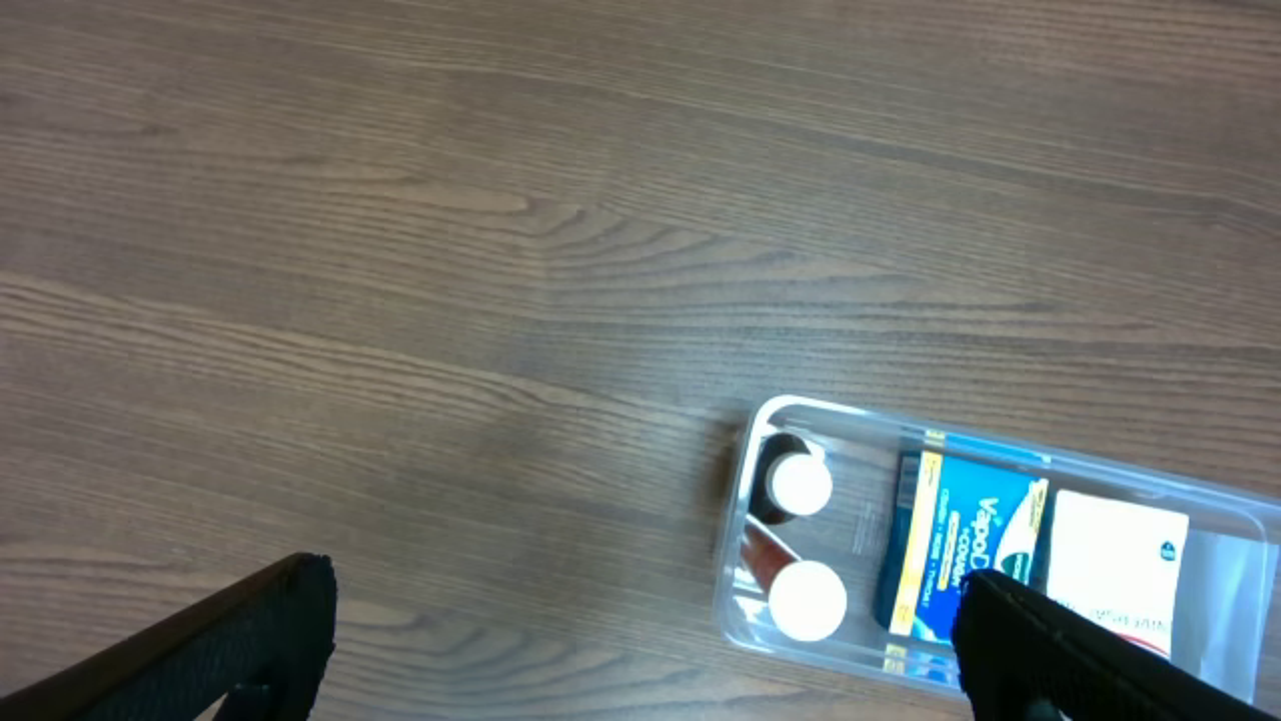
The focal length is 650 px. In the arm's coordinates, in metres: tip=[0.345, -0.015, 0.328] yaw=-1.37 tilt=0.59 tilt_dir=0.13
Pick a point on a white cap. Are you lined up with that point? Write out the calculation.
White cap: pixel (807, 589)
Where the gripper would land: (616, 478)
Offset right in the picture ≈ 0.084 m
Offset up in the picture ≈ -0.040 m
Picture right, in the arm's axes = (cos(yaw), sin(yaw)) = (cos(-1.37), sin(-1.37)) = (0.199, -0.980)
Picture up, in the arm's axes = (-sin(yaw), cos(yaw)) = (0.980, 0.199)
Move = offset right * picture right + offset up * picture up = 0.084 * (0.199, -0.980) + (-0.040) * (0.980, 0.199) = (-0.022, -0.090) m
New position = tip + move = (0.345, -0.015) + (-0.022, -0.090) = (0.323, -0.105) m
Distance to move = sqrt((-0.022)^2 + (-0.090)^2) = 0.093 m
Lined up (within 0.02 m)? 0.093 >= 0.02, so no
